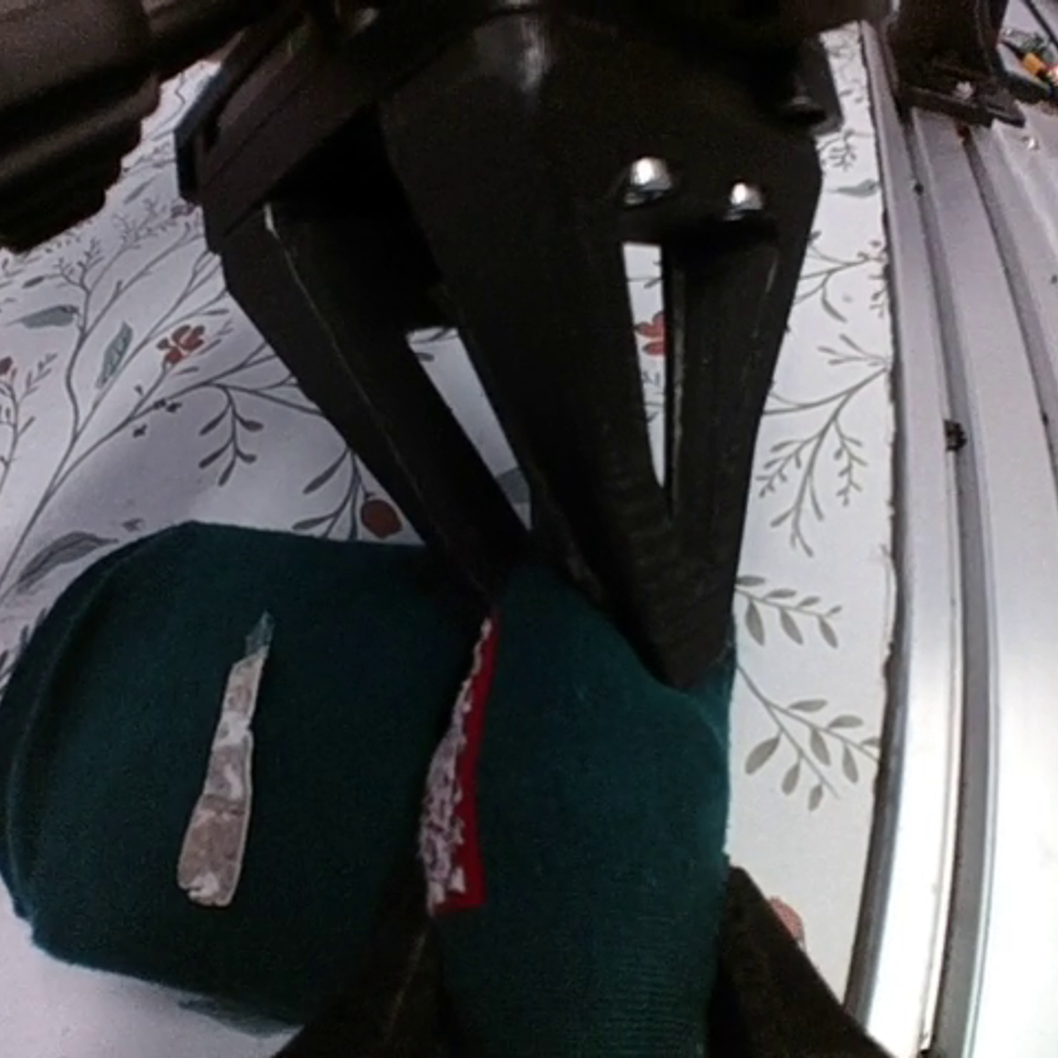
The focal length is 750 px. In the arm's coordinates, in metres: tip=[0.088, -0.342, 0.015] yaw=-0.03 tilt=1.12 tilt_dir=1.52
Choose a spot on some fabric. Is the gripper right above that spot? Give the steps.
Fabric: at (109, 715)
Going straight down, the gripper lands at: (586, 899)
Error right in the image ≈ -0.079 m
Error up in the image ≈ 0.023 m
Image right, in the arm's axes = (cos(yaw), sin(yaw)) = (cos(-0.03), sin(-0.03)) = (1.000, -0.030)
Image up, in the arm's axes = (-sin(yaw), cos(yaw)) = (0.030, 1.000)
Move = error right · image right + error up · image up = -0.079 · (1.000, -0.030) + 0.023 · (0.030, 1.000) = (-0.078, 0.025) m
Goal = tip + move = (0.088, -0.342) + (-0.078, 0.025) = (0.010, -0.317) m
Distance to move = √((-0.078)² + 0.025²) = 0.082 m
Lined up (within 0.02 m)? 0.082 ≥ 0.02, so no
